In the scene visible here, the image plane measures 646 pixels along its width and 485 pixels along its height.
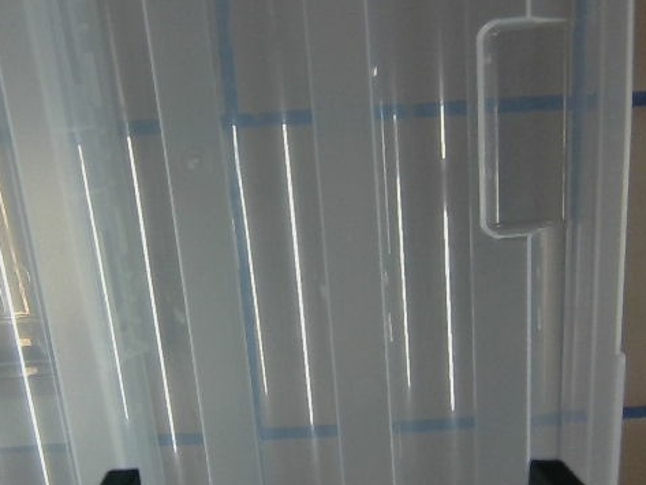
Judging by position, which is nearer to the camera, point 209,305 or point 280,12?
point 280,12

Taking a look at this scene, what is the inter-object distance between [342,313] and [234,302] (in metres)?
0.080

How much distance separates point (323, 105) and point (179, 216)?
0.125m

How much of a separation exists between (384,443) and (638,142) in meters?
0.287

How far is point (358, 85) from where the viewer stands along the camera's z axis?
1.408 ft

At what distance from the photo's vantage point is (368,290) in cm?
46.6

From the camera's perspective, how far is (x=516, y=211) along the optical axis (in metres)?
0.460

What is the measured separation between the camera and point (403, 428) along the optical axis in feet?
1.630

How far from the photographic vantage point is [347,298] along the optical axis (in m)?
0.467

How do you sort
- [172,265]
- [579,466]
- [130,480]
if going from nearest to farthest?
[130,480] < [172,265] < [579,466]

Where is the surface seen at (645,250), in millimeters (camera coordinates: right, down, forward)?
(234, 6, 476)

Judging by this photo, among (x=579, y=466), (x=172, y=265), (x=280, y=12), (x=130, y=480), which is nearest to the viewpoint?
(x=130, y=480)

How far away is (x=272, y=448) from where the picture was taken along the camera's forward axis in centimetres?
49.3

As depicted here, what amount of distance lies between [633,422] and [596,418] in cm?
22.1

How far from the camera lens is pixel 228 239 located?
1.470 ft

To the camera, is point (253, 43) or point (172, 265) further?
point (172, 265)

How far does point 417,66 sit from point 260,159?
0.122m

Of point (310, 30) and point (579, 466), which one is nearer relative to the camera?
point (310, 30)

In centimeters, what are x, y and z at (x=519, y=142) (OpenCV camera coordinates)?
(13.5, -6.9, 44.8)

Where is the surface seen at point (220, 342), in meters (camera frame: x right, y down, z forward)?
(-0.076, 0.074, 0.467)

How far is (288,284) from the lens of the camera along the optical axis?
46.0 centimetres

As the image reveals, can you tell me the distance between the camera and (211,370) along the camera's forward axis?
18.56 inches

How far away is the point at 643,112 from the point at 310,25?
23.6 cm
